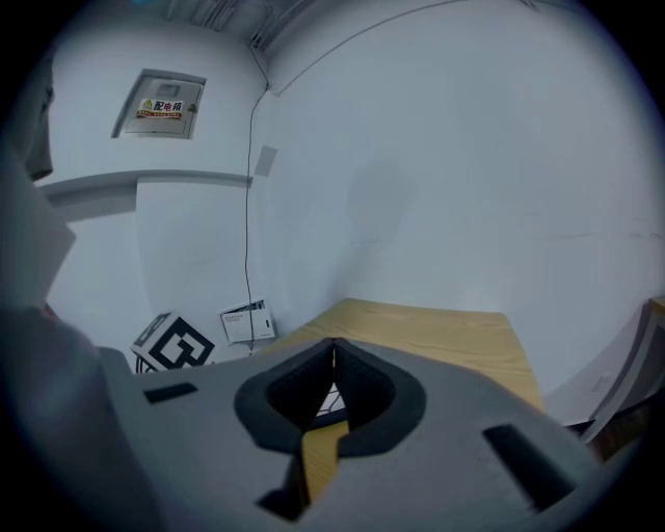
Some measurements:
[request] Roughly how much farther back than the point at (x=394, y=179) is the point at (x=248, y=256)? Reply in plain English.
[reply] Approximately 43.5 cm.
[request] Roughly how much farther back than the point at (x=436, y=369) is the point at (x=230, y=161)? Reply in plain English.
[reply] Approximately 66.3 cm.
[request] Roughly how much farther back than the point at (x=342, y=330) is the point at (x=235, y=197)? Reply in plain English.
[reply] Approximately 38.8 cm.
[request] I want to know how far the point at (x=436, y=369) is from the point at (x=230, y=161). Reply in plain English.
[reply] It comes to 113.7 cm.
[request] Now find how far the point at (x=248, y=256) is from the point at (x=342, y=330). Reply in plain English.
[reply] Roughly 76.8 cm.
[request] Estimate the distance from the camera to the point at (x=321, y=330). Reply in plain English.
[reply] I'd say 44.6 cm.
